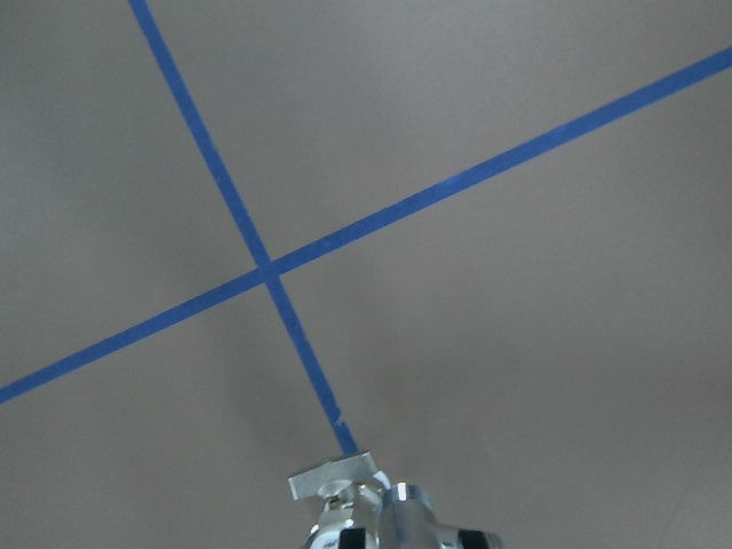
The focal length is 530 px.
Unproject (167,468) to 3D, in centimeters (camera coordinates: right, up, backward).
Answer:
(-13.6, -13.4, -36.0)

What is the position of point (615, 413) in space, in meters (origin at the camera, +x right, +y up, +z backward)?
(0.147, -0.083, -0.310)

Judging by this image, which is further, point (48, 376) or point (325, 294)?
point (48, 376)

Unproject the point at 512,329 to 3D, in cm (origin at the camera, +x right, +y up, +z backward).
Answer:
(8.7, -3.4, -31.5)

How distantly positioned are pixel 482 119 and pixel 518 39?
0.048 metres

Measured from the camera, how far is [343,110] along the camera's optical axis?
31.9 cm

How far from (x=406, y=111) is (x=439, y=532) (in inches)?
9.10

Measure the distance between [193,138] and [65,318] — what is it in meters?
0.153

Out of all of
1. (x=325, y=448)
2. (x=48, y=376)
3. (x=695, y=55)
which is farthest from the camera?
(x=48, y=376)

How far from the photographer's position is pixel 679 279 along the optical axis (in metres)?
0.297

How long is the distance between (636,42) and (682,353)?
0.177m

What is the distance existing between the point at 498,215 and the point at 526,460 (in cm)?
15.0

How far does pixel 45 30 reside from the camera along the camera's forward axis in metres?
0.343

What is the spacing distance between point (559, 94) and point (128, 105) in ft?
0.872

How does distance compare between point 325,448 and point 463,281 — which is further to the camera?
point 325,448

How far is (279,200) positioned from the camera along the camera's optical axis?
0.330 metres

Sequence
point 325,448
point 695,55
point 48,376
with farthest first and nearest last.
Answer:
1. point 48,376
2. point 325,448
3. point 695,55

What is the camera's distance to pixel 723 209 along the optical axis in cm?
29.1

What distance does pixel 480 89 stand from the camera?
0.305m

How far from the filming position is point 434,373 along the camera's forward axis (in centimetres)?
32.5

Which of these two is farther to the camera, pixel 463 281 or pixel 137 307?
pixel 137 307

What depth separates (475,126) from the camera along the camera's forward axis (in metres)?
0.307

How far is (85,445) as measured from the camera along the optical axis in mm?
368
